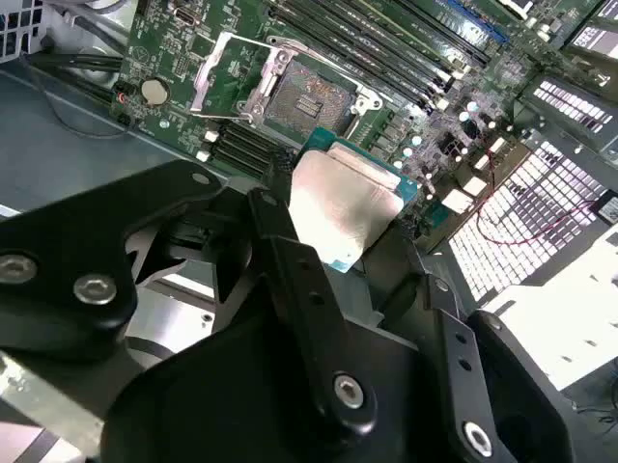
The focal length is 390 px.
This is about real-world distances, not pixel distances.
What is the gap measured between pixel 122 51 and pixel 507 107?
12.32 inches

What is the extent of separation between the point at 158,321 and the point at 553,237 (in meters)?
0.353

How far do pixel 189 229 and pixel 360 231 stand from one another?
0.071 meters

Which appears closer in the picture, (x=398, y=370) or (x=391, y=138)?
(x=398, y=370)

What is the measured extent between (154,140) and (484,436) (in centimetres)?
33.0

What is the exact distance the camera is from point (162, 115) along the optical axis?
1.048ft

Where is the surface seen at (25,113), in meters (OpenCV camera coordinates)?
(-0.203, -0.084, 0.272)

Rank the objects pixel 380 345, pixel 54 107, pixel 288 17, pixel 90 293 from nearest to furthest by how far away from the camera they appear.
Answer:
pixel 90 293, pixel 380 345, pixel 288 17, pixel 54 107

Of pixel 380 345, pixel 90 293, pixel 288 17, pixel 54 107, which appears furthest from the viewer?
pixel 54 107

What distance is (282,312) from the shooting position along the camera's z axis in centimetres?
7.5

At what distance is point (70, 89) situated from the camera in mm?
320

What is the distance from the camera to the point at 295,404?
0.205 feet

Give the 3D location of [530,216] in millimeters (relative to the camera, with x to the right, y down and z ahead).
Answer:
(158, -9, 269)

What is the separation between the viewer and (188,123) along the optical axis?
12.72 inches

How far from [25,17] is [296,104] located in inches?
7.89

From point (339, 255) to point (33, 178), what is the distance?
0.638 feet

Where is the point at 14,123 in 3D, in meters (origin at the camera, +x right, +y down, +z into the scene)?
(-0.199, -0.072, 0.258)

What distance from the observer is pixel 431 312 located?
4.06 inches

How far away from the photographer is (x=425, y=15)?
0.884 ft

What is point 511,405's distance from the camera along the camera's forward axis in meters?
0.094

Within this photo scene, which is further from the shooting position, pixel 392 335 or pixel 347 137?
pixel 347 137

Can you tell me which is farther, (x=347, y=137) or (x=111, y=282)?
(x=347, y=137)

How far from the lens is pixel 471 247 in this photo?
12.32 inches
